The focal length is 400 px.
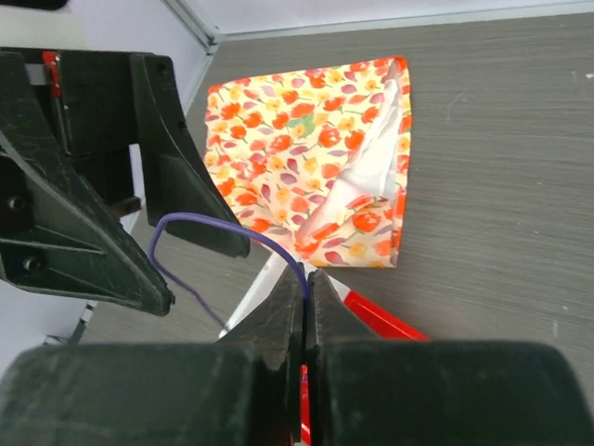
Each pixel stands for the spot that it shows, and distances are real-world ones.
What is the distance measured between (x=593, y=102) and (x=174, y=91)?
0.514 metres

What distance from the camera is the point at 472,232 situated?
1.618 feet

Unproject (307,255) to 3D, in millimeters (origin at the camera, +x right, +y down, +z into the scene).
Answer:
(16, 46, 575)

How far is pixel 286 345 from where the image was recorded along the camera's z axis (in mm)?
77

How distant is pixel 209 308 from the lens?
2.096 ft

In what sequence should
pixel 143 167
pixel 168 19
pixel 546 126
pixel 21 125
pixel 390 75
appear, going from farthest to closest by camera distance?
pixel 168 19 → pixel 390 75 → pixel 546 126 → pixel 143 167 → pixel 21 125

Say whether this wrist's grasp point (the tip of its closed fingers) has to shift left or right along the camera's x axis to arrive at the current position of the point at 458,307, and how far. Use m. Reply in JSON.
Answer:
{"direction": "right", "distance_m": 0.190}

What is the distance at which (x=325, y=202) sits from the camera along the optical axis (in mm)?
589

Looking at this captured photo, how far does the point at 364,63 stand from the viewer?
664 mm

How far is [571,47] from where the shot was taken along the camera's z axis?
524mm

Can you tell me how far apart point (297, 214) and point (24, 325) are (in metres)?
0.566

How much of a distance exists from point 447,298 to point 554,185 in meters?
0.188

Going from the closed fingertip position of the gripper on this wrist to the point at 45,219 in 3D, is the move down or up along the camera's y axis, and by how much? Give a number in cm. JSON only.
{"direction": "up", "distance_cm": 2.1}

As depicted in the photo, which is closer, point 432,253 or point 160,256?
point 432,253

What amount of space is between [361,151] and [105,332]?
55.0 cm

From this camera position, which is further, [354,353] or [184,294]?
[184,294]

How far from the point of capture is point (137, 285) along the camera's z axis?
0.559 ft

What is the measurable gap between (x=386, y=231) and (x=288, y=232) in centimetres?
15.1

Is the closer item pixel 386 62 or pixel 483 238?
pixel 483 238

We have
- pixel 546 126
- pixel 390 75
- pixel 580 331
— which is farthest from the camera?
pixel 390 75

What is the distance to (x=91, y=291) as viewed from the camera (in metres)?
0.182

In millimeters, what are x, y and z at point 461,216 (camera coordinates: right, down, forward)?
(213, -9, 508)

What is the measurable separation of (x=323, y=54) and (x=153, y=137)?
0.592m

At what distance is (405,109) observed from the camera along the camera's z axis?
603 millimetres

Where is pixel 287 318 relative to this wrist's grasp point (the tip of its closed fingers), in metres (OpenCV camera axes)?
(-0.006, 0.002, -0.055)

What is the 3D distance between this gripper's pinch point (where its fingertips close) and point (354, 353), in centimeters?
11.5

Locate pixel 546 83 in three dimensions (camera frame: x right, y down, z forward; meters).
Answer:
(0.334, -0.187, 0.521)
